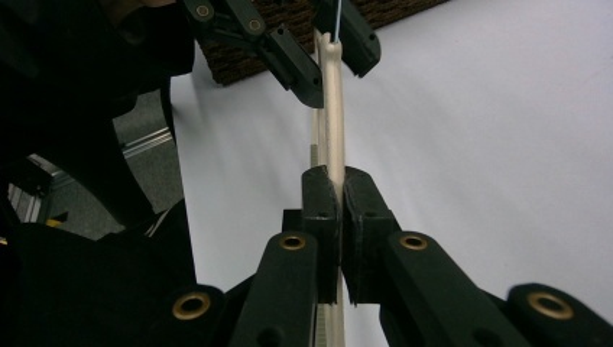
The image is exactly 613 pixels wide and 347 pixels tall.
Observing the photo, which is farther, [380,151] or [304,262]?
[380,151]

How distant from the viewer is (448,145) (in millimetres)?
257

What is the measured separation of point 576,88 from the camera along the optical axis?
265 millimetres

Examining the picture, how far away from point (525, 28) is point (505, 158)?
0.18 m

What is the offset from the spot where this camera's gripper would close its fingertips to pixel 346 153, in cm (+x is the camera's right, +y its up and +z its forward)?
(2.6, 2.3, 16.1)

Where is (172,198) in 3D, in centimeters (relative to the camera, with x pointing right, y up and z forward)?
(-54.1, -10.5, 127.5)

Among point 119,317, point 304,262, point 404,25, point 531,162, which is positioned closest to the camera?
point 304,262

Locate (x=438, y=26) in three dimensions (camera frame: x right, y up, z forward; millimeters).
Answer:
(153, 168, 358)

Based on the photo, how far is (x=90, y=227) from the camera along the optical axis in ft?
4.12

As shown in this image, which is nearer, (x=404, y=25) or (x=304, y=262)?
(x=304, y=262)

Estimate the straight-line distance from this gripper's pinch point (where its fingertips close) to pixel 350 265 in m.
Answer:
0.03

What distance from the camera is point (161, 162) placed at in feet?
4.68

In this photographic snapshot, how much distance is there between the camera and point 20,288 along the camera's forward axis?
0.26 m

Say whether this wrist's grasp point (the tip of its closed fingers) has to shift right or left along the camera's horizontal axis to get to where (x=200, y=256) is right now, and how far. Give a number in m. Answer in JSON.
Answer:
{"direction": "left", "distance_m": 0.090}

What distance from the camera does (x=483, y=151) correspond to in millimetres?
247

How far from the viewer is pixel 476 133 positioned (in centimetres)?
25.8

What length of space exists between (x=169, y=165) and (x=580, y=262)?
4.723ft

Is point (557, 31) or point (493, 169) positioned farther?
point (557, 31)

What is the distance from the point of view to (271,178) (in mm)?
274

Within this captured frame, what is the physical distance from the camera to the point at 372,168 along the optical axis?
0.26 metres

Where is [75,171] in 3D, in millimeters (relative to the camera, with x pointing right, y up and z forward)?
(-335, 3, 455)

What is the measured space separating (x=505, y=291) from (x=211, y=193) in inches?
8.96

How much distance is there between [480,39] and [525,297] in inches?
13.82

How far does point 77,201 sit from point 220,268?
1468 mm

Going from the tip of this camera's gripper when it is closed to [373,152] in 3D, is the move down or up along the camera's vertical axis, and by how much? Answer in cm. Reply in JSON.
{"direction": "up", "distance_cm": 2.4}

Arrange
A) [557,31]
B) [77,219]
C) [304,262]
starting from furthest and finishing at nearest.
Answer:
1. [77,219]
2. [557,31]
3. [304,262]

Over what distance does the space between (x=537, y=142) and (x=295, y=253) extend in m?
0.25
